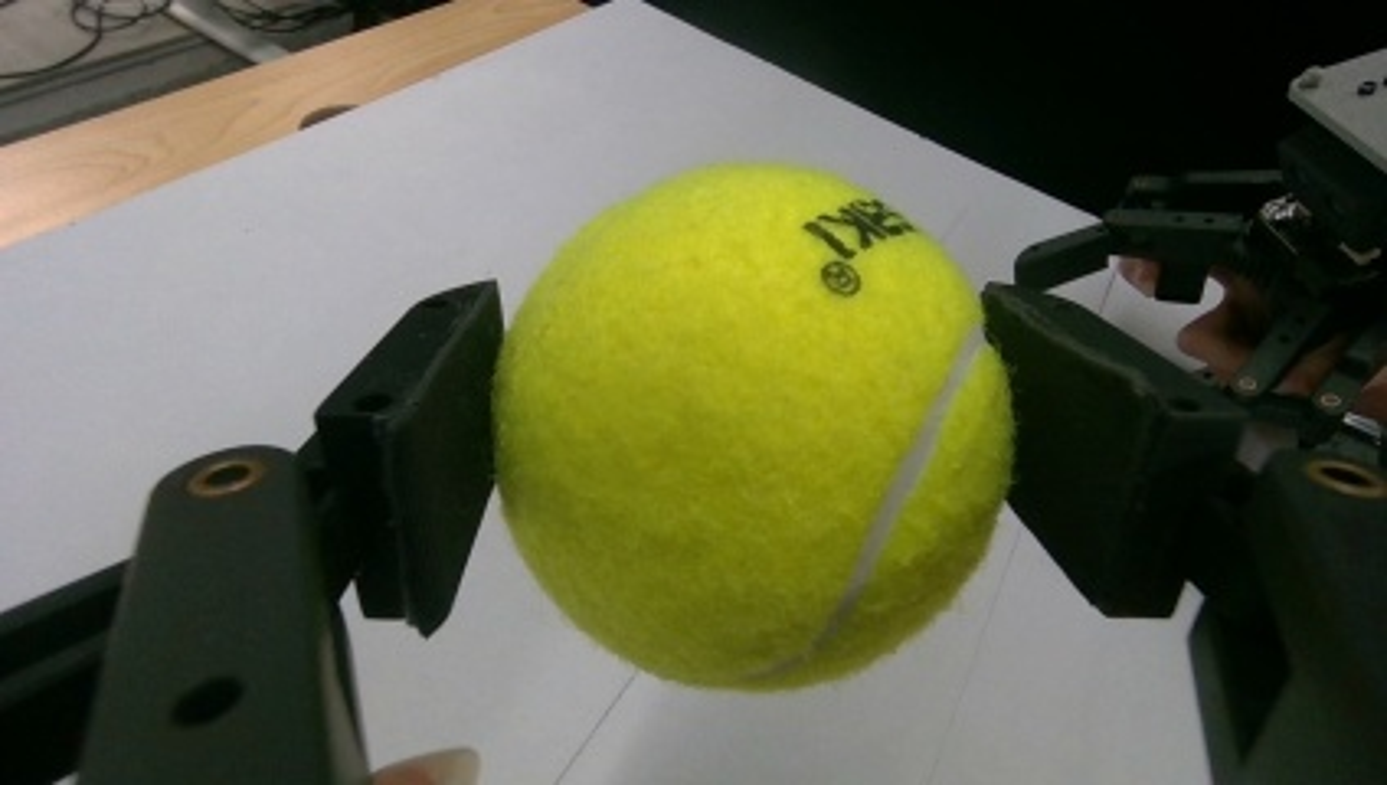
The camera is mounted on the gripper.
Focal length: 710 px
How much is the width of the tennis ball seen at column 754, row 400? 6.5 centimetres
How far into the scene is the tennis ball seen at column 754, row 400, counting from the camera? 7.7 centimetres
